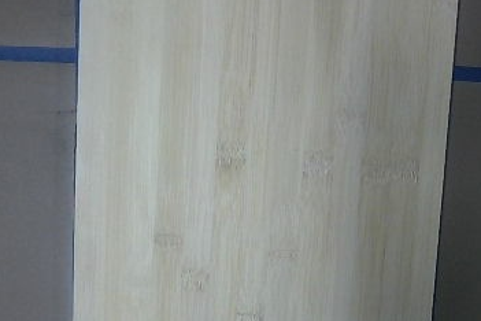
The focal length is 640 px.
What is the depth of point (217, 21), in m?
0.410
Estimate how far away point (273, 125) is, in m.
0.417
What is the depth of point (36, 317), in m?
0.442
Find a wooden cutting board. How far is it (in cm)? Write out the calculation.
Pixel: (269, 155)
Edges: (76, 145), (445, 155)
Size in the image = sqrt((445 - 76)**2 + (155 - 145)**2) = 369 px
Real size ~ 24.4 cm
Depth = focal length * real size / size in the image = 640 * 24.4 / 369 = 42.3 cm
